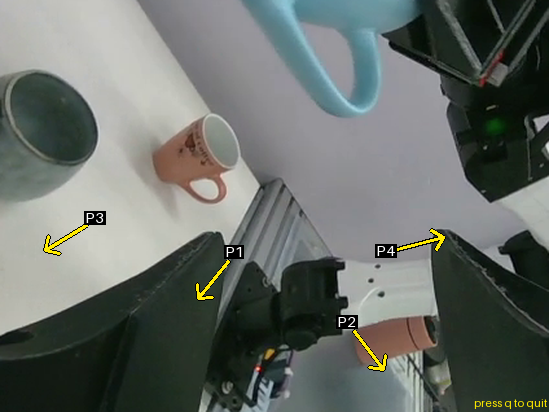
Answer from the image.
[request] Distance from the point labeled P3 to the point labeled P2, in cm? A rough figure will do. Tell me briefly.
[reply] Approximately 71 cm.
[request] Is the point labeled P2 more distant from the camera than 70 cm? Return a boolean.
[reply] True
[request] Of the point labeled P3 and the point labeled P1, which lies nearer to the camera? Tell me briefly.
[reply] Closer: the point labeled P1
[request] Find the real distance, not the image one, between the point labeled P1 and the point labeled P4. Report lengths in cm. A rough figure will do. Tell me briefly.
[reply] 7 cm
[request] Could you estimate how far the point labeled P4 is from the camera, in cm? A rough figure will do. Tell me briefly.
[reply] About 13 cm from the camera.
